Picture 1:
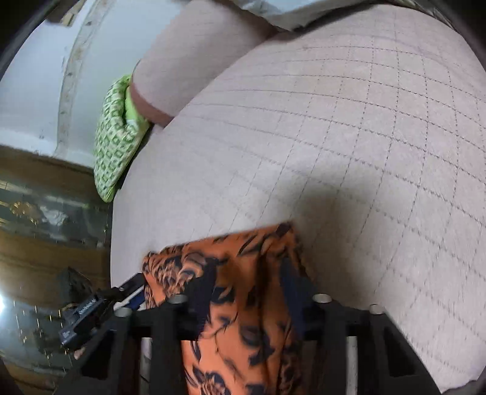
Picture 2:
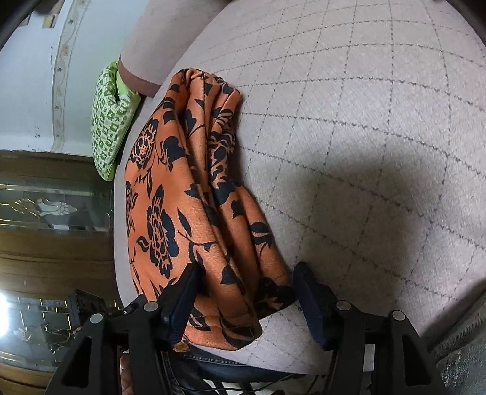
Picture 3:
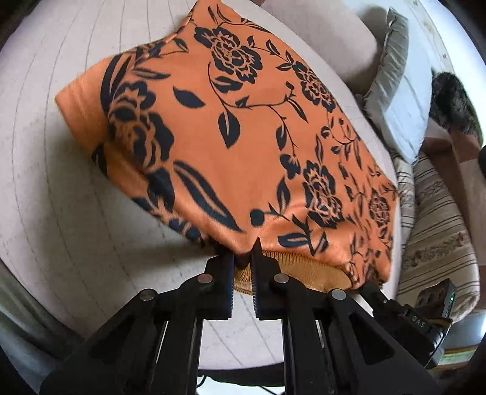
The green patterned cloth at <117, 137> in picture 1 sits 49 cm from the camera.
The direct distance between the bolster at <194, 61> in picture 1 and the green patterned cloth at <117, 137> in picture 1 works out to 36 cm.
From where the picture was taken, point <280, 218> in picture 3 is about 13 cm away.
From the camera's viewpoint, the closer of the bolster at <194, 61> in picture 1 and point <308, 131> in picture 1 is point <308, 131> in picture 1.
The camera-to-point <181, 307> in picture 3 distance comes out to 6 cm.
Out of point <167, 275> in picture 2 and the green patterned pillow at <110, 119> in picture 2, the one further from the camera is the green patterned pillow at <110, 119> in picture 2.
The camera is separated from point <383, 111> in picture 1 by 12 cm.
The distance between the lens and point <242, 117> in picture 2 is 18 cm.
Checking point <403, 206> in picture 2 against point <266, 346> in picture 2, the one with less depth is point <403, 206> in picture 2.
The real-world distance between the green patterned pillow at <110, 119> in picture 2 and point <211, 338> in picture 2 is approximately 80 cm.
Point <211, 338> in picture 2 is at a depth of 10 cm.
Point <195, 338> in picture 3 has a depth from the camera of 5 cm.
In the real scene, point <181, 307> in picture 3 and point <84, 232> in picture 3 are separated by 8 cm, point to point.
